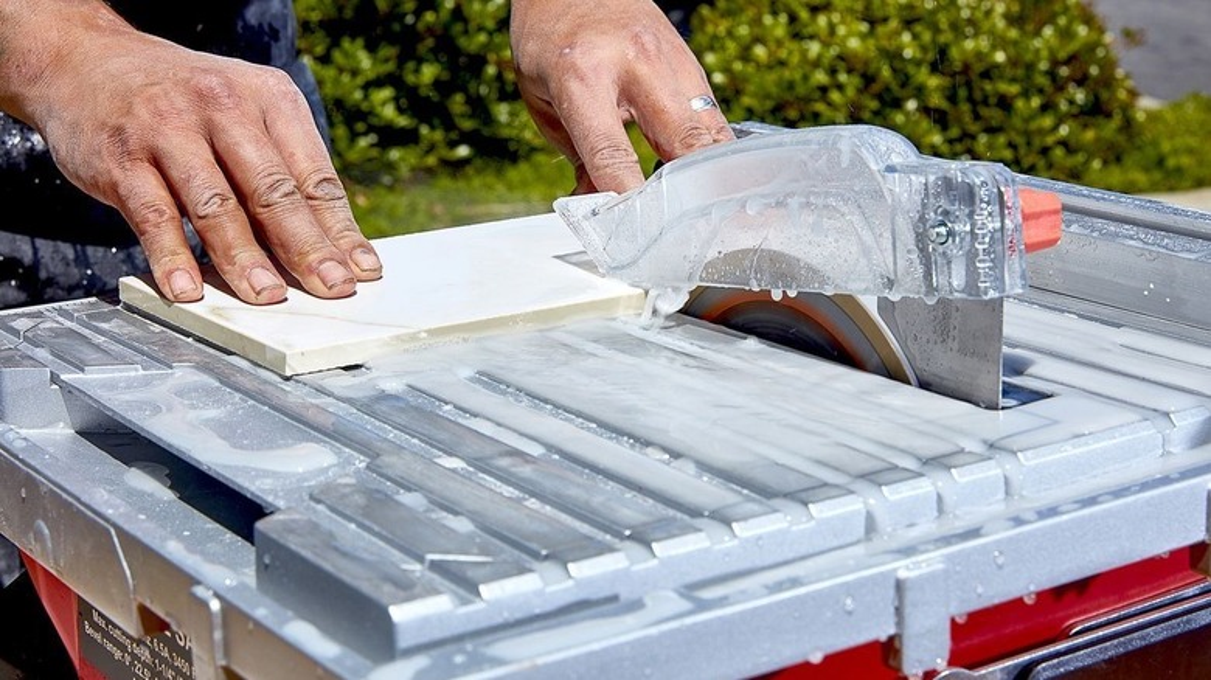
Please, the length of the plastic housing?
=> Looks like 0.191 m.
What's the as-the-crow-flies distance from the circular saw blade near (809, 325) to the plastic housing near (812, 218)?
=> About 0.063 m apart.
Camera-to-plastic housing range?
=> Around 1.039 m.
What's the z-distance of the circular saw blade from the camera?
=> The camera is 1.084 m from the circular saw blade.
